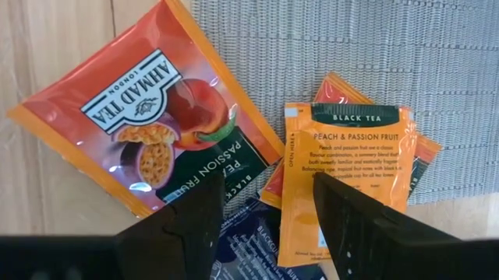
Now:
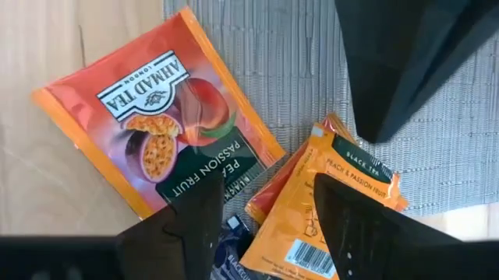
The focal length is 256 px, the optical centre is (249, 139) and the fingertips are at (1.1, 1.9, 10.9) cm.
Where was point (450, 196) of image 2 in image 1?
[495, 177]
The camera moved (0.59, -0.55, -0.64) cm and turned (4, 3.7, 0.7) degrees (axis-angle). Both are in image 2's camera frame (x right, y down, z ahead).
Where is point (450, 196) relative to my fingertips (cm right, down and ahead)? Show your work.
In image 1: (495, 177)
Lens distortion: small
Corrected for the turn = (495, 177) rotated by (-4, -3.7, -0.7) degrees = (468, 190)
Shift in x = 468 - 450 = 18 px
Pixels from centre = 468 - 249 = 219 px
Depth = (focal length · move right - pixels from centre · move ahead) / shift = (256 · 0.59 - 219 · (-0.64)) / 18 = (151.04 - (-140.16)) / 18 = 291.2 / 18 = 16.2 cm
Right of the camera ≈ 12.9 cm
Down from the camera ≈ 3.7 cm
From the fingertips = (right, down, depth) - fingertips = (12.9, 3.7, 16.2) - (1.1, 1.9, 10.9) = (11.8, 1.8, 5.3) cm
Between the fingers? no
